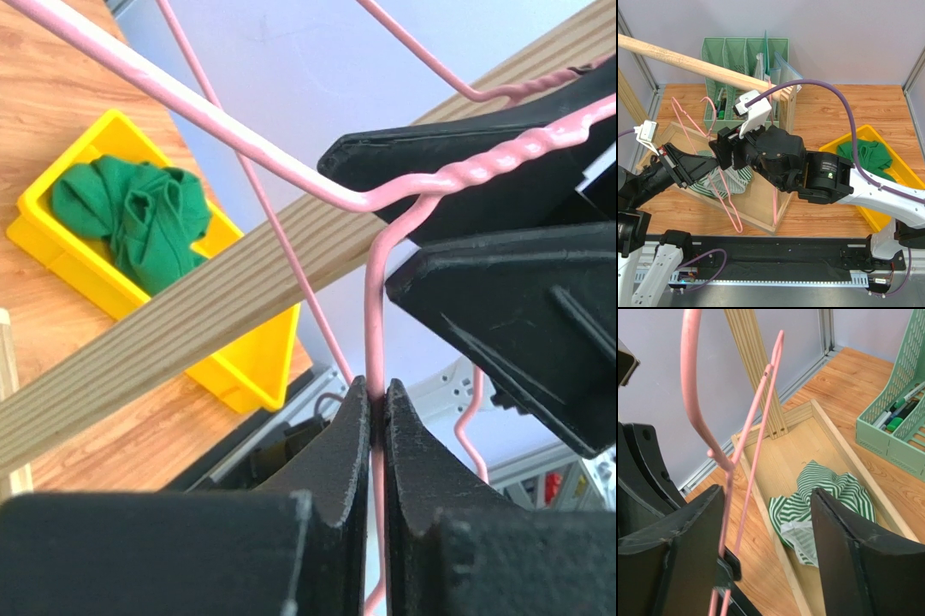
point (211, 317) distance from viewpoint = 0.32 meters
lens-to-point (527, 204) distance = 0.17 meters
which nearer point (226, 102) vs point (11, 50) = point (11, 50)
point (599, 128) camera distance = 0.16 meters
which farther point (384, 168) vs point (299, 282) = point (299, 282)
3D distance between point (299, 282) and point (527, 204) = 0.14 meters
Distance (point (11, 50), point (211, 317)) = 0.61 meters
